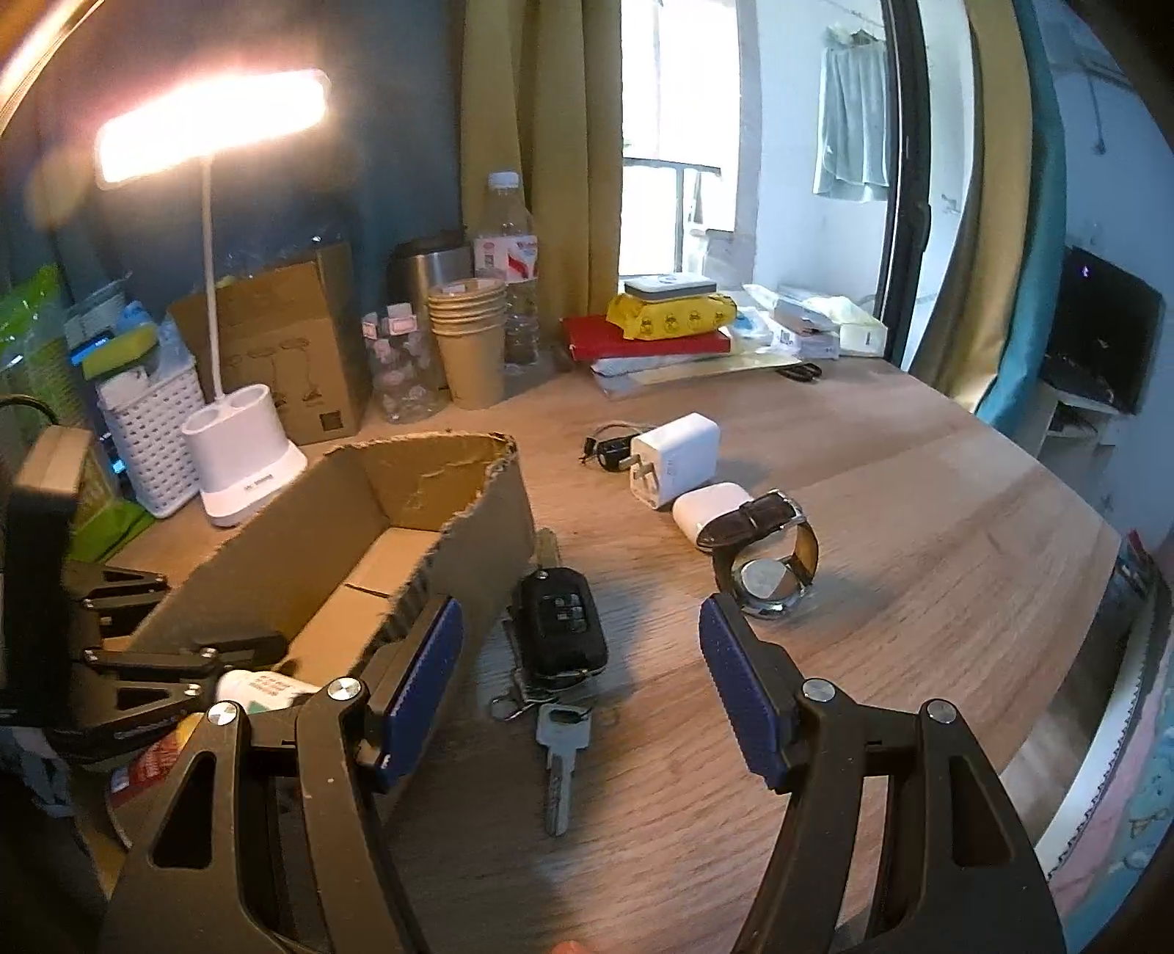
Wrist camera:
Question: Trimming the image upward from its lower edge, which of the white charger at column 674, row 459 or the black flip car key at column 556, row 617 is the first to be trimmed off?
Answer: the black flip car key

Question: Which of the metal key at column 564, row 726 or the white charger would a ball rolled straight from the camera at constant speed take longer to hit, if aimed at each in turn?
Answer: the white charger

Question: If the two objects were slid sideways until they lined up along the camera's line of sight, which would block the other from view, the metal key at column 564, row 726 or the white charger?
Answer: the metal key

